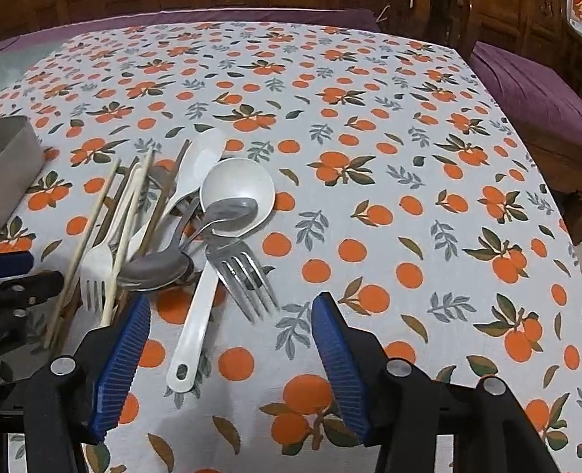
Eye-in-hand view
> What is the distance between the camera and the spot at [86, 37]?
[1] 94.0 inches [2] 22.3 inches [3] 192.8 inches [4] 45.8 inches
[2]
> Which one is farther, camera-wise: the spot at [403, 329] or the spot at [320, 231]?
[1] the spot at [403, 329] [2] the spot at [320, 231]
[2]
> what depth is the spot at [226, 61] at
[1] 8.2 inches [2] 37.6 inches [3] 17.5 inches
[3]
> Say the depth of the spot at [35, 342].
[1] 12.9 inches [2] 24.0 inches [3] 6.9 inches
[3]
> I'm trying to figure out if the spot at [327, 397] or the spot at [77, 223] is closer to the camera. Which?
[1] the spot at [327, 397] [2] the spot at [77, 223]
[1]
> Determine the distance from the spot at [403, 329] to the spot at [35, 342].
[1] 4.4 inches [2] 2.0 inches [3] 9.5 inches
[3]
